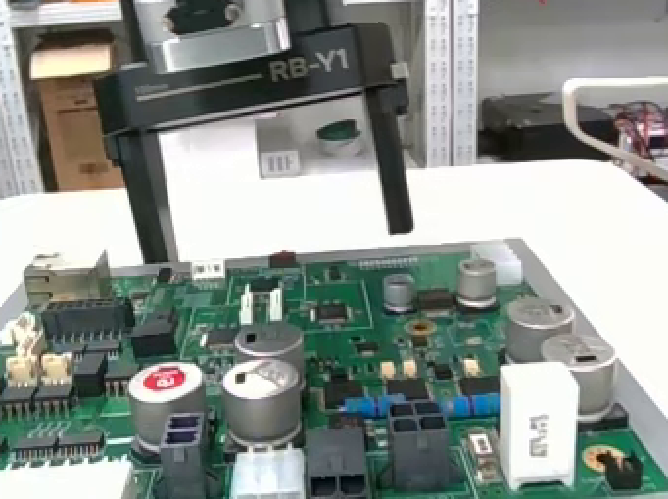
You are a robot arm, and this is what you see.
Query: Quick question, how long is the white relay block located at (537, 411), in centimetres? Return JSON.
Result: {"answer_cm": 2.6}
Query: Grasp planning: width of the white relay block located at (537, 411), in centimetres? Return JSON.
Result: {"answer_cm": 1.6}
